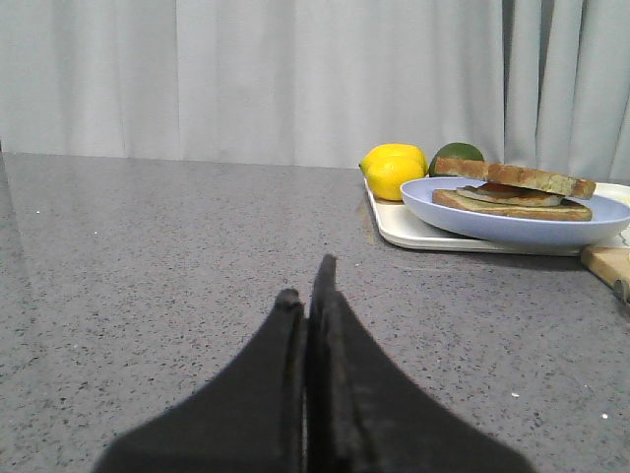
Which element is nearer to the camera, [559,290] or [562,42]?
[559,290]

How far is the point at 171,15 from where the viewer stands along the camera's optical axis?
2.349 feet

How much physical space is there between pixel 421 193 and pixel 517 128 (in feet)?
1.007

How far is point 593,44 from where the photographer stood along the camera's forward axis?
2.430 feet

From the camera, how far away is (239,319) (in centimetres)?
32.5

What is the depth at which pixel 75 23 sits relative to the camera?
0.722 meters

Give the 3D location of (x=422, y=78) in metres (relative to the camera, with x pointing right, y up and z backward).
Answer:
(0.166, 0.211, -0.750)

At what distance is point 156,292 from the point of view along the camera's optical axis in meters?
0.356

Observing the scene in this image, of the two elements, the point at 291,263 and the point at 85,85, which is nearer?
the point at 291,263

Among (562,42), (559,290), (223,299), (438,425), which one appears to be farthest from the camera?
(562,42)

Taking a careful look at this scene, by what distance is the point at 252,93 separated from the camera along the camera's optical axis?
755mm

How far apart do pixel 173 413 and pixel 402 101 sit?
29.36 inches

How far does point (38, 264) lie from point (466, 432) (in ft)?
1.351

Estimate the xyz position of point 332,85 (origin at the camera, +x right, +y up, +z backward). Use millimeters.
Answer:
(26, 201, -752)

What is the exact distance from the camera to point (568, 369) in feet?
0.945

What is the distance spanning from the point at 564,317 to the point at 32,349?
1.137ft

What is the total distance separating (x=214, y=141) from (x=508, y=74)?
47.2 centimetres

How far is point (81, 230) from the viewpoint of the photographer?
1.553 feet

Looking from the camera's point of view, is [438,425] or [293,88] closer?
[438,425]

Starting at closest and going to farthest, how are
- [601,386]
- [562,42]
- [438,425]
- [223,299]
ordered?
[438,425], [601,386], [223,299], [562,42]

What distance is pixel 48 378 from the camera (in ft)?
0.850

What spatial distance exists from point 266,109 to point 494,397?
1.949 feet

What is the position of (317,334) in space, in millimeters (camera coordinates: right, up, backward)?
(0, -25, -100)
